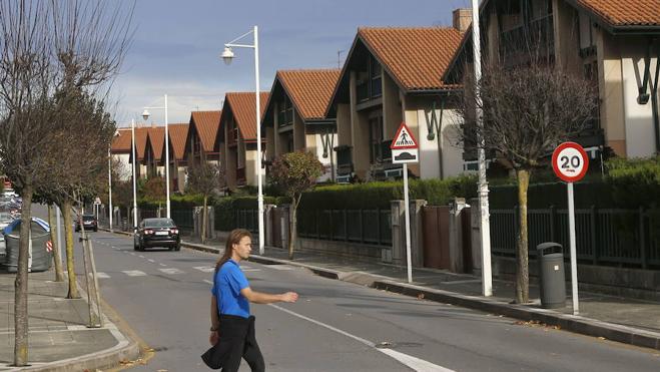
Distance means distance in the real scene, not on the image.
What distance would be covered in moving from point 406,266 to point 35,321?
42.3ft

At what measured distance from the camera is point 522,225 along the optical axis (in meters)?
16.5

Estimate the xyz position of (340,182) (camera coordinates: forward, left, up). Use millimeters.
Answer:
(47219, -497, 149)

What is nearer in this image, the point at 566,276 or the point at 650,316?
the point at 650,316

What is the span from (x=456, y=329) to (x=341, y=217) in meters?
20.0

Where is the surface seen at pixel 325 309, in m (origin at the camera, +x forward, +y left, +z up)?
(17.59, 0.07, -2.28)

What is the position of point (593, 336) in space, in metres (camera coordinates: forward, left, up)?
(13.30, -3.69, -2.10)

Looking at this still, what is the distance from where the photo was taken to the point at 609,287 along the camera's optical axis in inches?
683

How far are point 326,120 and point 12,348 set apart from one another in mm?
39707

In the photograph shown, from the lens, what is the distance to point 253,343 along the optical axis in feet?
27.3

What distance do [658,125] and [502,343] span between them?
649 inches

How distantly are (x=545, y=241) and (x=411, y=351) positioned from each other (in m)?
8.67

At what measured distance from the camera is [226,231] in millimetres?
54844

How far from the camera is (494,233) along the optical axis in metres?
22.5

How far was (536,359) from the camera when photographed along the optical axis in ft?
37.0

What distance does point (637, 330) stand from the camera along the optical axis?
1269 centimetres

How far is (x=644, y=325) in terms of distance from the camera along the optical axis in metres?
13.2

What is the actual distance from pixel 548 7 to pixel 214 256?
17.3 metres

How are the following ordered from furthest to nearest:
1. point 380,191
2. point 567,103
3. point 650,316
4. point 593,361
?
point 380,191 > point 567,103 > point 650,316 > point 593,361

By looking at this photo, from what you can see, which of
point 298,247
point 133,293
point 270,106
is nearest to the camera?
point 133,293

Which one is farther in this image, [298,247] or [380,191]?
[298,247]

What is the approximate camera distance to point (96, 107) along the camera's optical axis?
18.4m

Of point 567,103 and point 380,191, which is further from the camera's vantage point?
point 380,191
